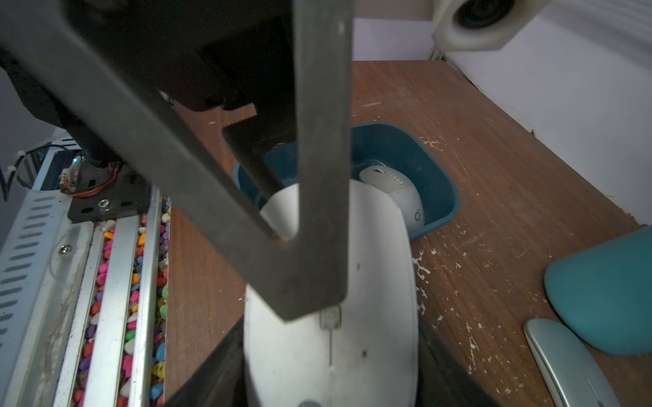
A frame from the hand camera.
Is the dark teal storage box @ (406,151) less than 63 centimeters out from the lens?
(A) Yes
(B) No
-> A
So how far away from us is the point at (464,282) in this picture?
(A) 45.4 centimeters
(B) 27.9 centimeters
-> B
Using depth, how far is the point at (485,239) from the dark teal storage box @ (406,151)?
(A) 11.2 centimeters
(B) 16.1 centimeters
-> B
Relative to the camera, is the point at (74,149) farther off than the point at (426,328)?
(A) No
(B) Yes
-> B
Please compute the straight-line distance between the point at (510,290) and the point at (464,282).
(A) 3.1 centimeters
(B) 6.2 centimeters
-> B
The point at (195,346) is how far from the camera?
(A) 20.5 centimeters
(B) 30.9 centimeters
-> A
